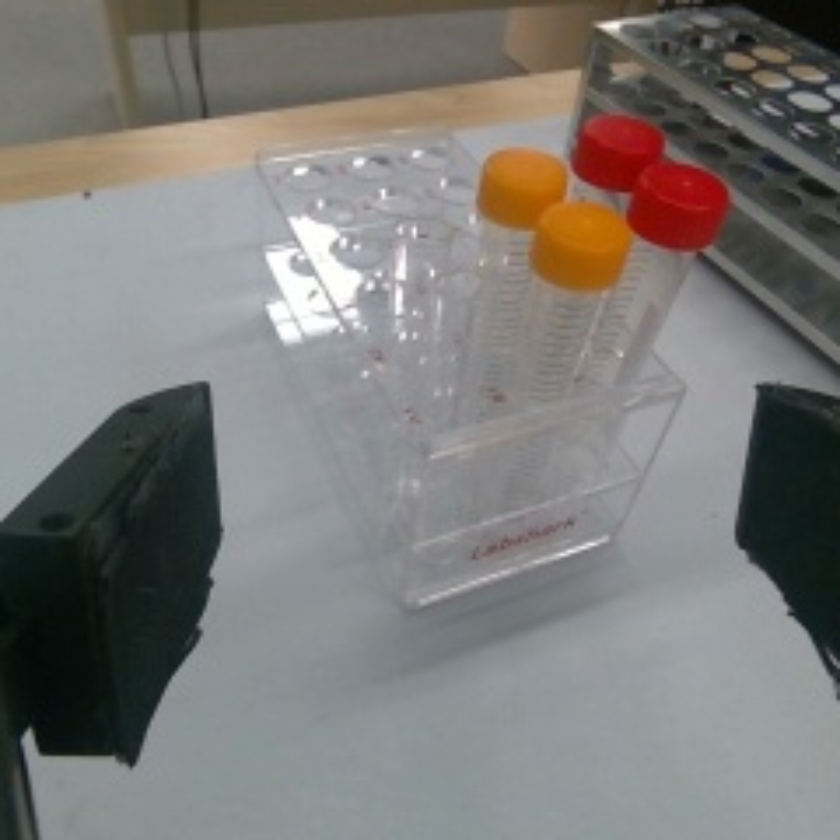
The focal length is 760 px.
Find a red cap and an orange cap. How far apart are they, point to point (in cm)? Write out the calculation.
Red cap: at (677, 204), depth ≈ 16.4 cm
Orange cap: at (523, 176), depth ≈ 17.7 cm
Offset across the image ≈ 3.3 cm
Depth offset = 17.7 - 16.4 = 1.3 cm
Total distance = √(offset across the image² + depth offset²) = √(3.3² + 1.3²) = 3.5 cm
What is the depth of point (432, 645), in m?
0.23
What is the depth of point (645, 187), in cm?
16.8
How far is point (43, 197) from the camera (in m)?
0.38
